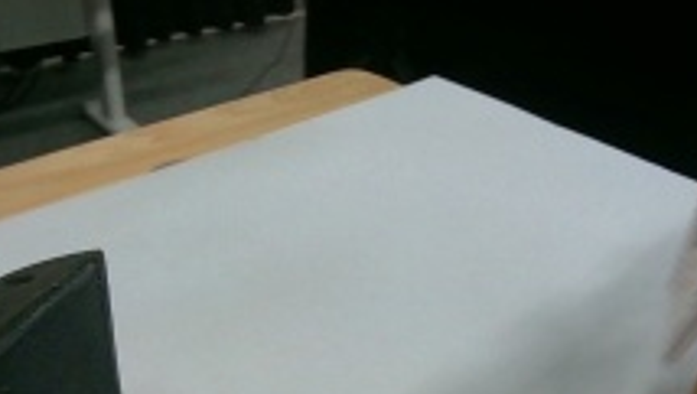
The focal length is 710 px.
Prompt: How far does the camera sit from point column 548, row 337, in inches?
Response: 13.3 inches

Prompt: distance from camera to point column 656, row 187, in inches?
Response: 18.9 inches

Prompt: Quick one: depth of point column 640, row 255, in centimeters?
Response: 40.6 centimeters

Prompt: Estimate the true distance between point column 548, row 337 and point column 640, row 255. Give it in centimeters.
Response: 10.5 centimeters

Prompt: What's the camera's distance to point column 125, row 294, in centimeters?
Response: 35.2 centimeters

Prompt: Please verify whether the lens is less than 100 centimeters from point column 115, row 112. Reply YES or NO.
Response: NO

